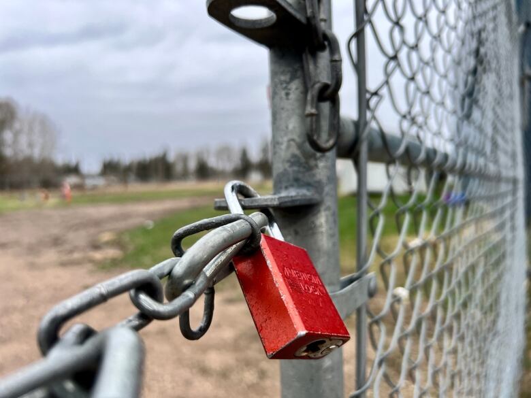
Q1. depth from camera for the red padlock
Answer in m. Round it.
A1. 0.25 metres

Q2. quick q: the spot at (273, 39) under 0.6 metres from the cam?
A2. yes

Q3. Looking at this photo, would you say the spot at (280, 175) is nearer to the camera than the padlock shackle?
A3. no

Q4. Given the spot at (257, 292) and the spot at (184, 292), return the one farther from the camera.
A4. the spot at (257, 292)

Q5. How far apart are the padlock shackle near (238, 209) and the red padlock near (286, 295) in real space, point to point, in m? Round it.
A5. 0.04 metres

